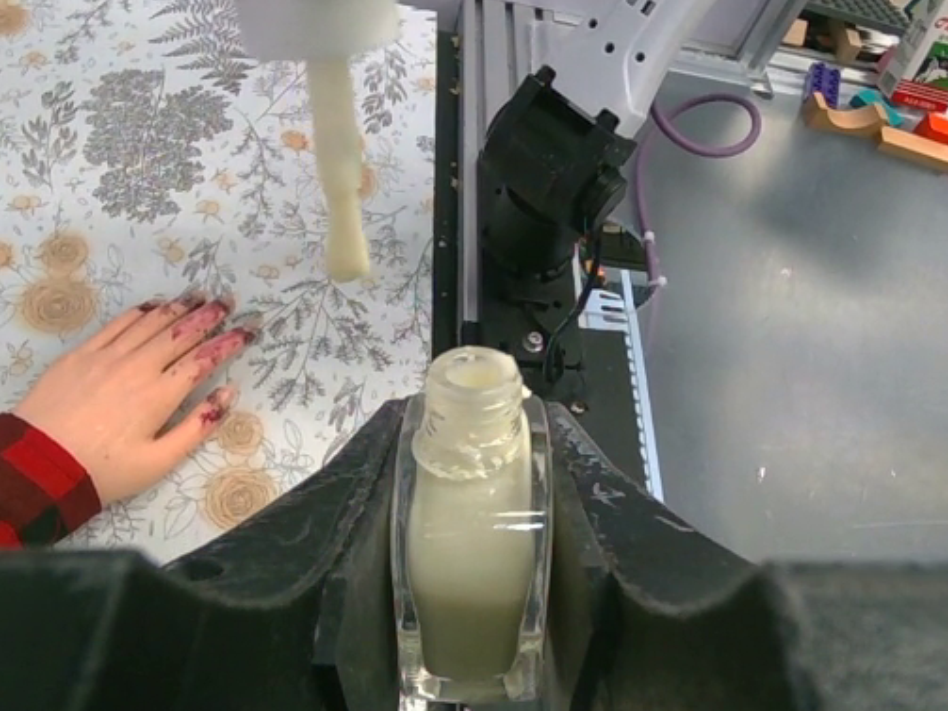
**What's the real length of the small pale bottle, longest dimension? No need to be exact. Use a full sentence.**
The maximum extent of the small pale bottle is roughly 2 in.

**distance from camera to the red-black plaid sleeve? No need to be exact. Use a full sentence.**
From the viewpoint of this photo, the red-black plaid sleeve is 15 in away.

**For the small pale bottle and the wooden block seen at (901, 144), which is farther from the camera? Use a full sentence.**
Between the small pale bottle and the wooden block seen at (901, 144), the object deeper in the scene is the wooden block.

